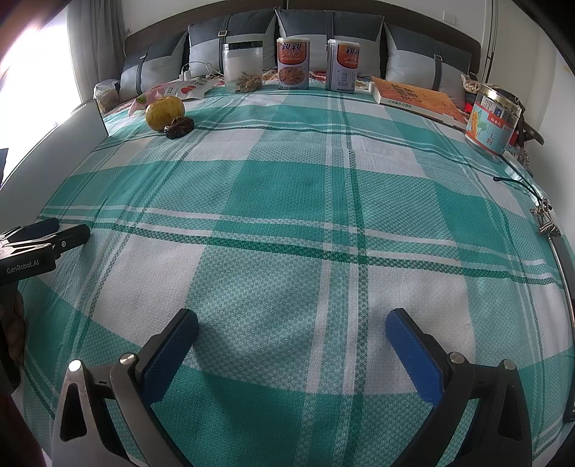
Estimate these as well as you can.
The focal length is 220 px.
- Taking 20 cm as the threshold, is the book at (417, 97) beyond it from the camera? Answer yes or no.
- yes
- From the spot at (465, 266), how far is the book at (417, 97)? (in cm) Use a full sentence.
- The distance from the spot at (465, 266) to the book at (417, 97) is 40.2 cm.
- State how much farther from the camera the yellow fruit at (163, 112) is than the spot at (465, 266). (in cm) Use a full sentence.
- Compared with the spot at (465, 266), the yellow fruit at (163, 112) is farther from the lens by 11.5 cm.
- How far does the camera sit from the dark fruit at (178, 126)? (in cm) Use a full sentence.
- The camera sees the dark fruit at (178, 126) at a depth of 23.0 cm.
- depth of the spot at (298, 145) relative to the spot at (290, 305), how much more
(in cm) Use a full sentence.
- The range offset of the spot at (298, 145) beyond the spot at (290, 305) is 9.7 cm.
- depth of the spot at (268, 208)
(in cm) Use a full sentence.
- Looking through the camera, the spot at (268, 208) is about 15.7 cm away.
